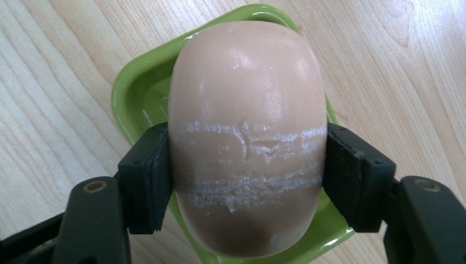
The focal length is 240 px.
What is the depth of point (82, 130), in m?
0.13
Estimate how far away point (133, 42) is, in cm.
13.4
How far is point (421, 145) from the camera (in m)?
0.17
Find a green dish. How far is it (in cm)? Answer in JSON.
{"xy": [141, 85], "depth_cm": 11.2}
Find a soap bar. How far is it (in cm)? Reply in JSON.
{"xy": [247, 112], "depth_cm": 7.1}
